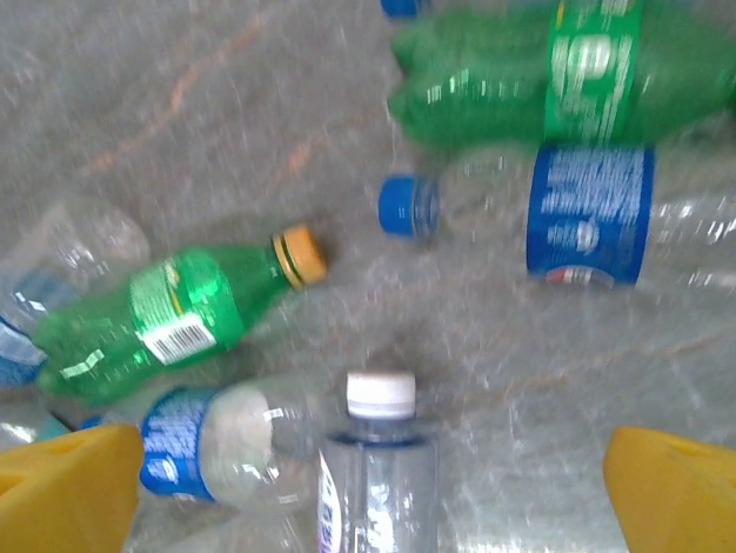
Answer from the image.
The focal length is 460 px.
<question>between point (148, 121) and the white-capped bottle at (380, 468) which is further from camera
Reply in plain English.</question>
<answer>As for point (148, 121) and the white-capped bottle at (380, 468), the farther away is point (148, 121).</answer>
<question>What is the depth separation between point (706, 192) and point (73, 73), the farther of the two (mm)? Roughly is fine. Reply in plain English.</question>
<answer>The depth offset of point (73, 73) relative to point (706, 192) is 204 mm.</answer>
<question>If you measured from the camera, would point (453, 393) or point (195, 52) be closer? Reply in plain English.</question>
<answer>Comparing point (453, 393) with point (195, 52), the nearer to the camera is point (453, 393).</answer>
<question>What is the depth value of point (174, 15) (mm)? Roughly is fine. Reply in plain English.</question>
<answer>The distance from the camera to point (174, 15) comes out to 329 mm.</answer>
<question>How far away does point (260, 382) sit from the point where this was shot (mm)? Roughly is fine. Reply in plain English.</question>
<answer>Point (260, 382) is at a depth of 231 mm.</answer>
